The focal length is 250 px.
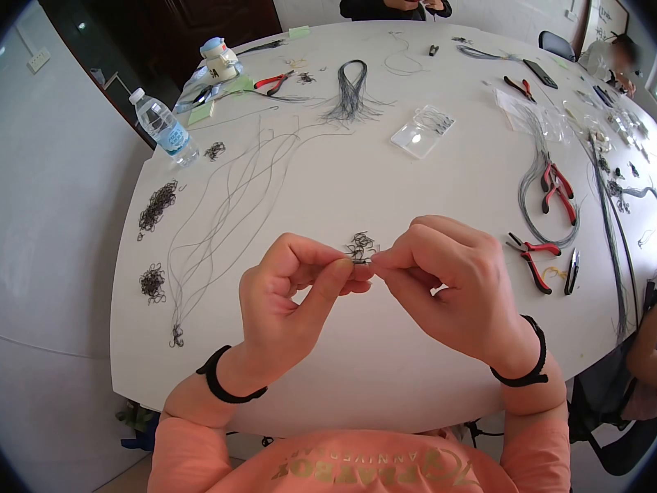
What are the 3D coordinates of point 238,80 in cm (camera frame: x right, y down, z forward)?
(-25.7, -47.5, 57.4)

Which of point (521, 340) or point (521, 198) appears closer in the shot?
point (521, 340)

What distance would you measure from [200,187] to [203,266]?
16.6 cm

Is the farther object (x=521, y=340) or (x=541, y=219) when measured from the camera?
(x=541, y=219)

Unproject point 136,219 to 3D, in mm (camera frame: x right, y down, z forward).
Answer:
(-431, -60, 441)

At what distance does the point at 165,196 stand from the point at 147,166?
6.27 inches

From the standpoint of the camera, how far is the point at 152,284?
38.0cm

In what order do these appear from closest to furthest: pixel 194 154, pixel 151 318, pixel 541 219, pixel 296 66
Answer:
pixel 541 219 < pixel 151 318 < pixel 194 154 < pixel 296 66

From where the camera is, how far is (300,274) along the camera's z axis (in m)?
0.184

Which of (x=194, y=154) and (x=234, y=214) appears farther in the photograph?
(x=194, y=154)

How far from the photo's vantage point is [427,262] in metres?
0.130

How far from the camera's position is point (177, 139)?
0.397m

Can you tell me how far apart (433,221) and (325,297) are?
87 mm

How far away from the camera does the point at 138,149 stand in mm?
739

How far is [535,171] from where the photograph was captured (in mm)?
353

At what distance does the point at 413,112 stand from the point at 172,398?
61.8 cm

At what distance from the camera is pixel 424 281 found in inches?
6.15

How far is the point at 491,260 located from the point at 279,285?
133 millimetres

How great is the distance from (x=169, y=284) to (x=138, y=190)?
28.4 centimetres

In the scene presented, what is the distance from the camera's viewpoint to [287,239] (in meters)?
0.171

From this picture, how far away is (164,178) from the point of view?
46.8 cm

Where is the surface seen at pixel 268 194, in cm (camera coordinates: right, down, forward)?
(-10.1, -8.9, 41.3)

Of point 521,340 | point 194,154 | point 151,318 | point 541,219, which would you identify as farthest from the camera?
point 194,154
